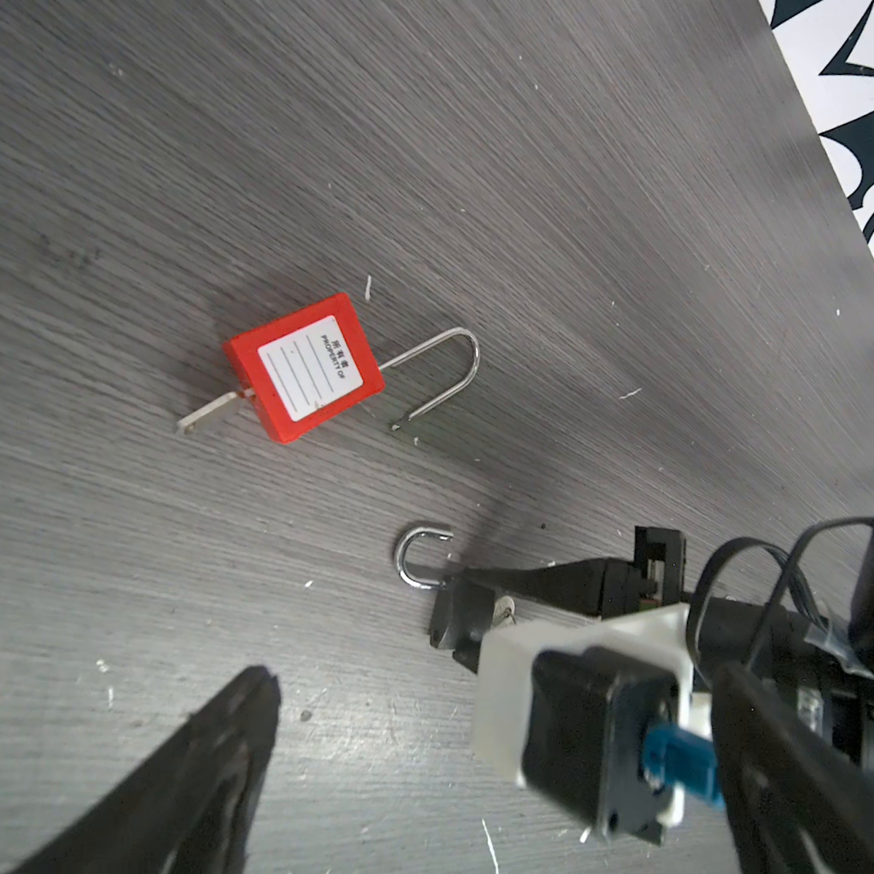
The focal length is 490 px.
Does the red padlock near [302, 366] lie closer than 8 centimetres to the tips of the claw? No.
